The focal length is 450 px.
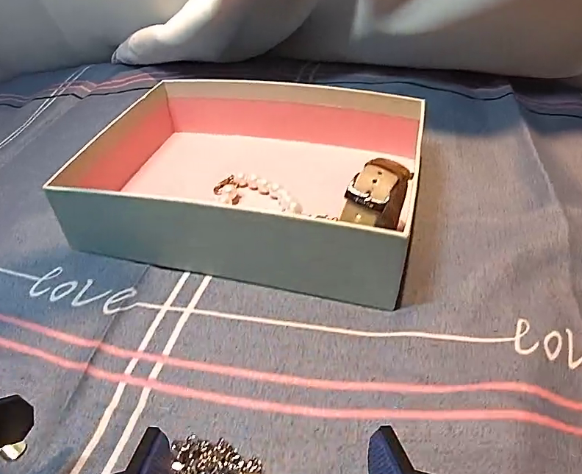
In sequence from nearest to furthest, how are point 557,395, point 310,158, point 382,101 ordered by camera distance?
point 557,395, point 382,101, point 310,158

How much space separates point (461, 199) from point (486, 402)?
145mm

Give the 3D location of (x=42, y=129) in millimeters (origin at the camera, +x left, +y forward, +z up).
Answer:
(259, 424, 125)

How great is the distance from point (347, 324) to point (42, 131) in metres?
0.391

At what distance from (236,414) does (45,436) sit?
86mm

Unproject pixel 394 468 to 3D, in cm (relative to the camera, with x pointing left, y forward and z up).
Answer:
(-2.4, 9.2, -5.2)

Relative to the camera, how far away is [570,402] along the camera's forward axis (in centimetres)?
16.0

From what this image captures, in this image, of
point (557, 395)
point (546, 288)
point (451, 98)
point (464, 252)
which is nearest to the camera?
point (557, 395)

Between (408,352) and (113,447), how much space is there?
0.433ft

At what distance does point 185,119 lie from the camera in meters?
0.352

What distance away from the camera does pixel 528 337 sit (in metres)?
0.186

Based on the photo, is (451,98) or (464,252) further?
(451,98)

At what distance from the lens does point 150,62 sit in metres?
0.482

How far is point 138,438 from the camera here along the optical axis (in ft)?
0.534

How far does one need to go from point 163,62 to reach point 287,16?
0.161 metres

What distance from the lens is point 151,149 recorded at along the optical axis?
33.6cm

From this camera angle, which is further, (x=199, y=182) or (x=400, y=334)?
(x=199, y=182)

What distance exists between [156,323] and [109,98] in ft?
1.116

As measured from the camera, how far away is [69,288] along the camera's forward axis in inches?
9.03

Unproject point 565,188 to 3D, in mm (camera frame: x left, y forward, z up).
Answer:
(-185, 267, 41)

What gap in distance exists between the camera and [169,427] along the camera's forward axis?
166 mm

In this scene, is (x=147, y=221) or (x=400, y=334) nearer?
(x=400, y=334)

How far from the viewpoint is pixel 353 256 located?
198 mm
